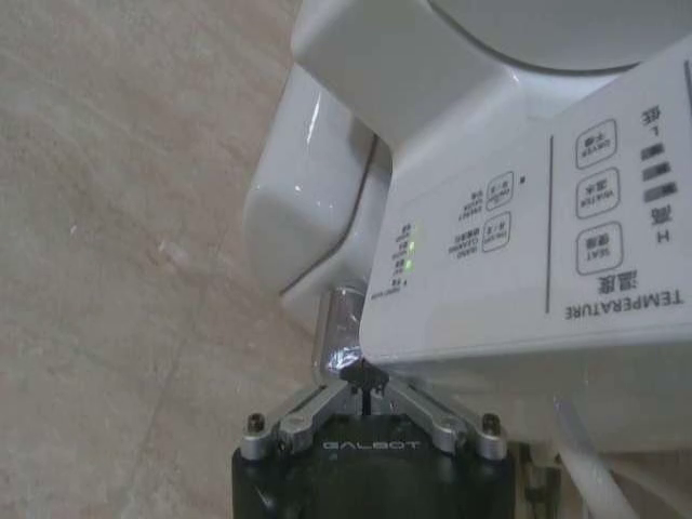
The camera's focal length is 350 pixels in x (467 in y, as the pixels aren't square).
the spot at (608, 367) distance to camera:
98 mm
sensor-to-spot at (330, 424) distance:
128 mm
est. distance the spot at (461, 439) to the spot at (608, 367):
46 mm
